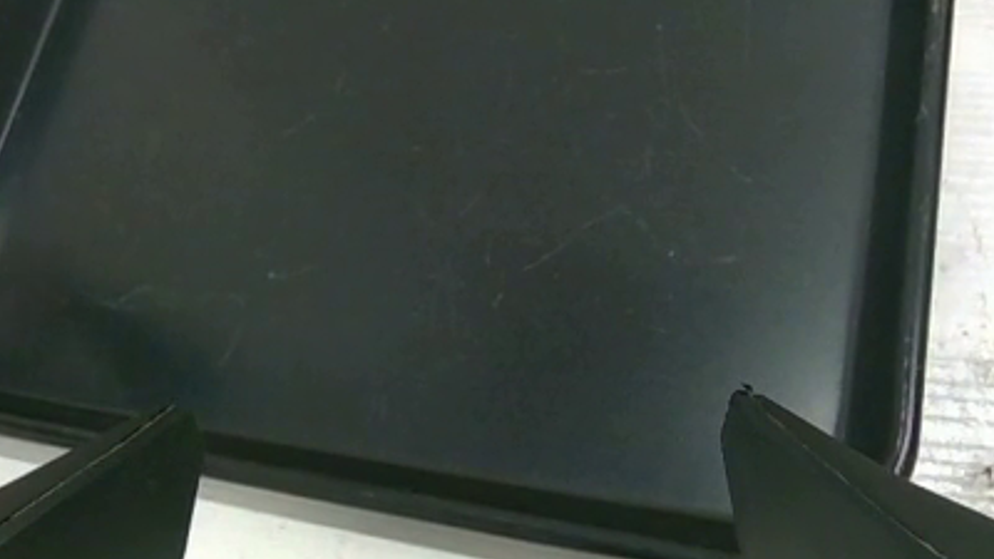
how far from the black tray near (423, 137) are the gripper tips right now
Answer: 17.6cm
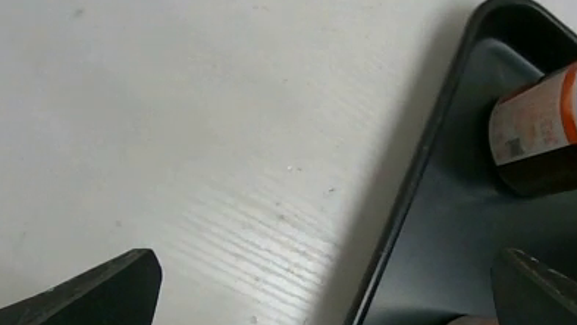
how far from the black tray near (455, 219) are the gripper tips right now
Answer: 15.9cm
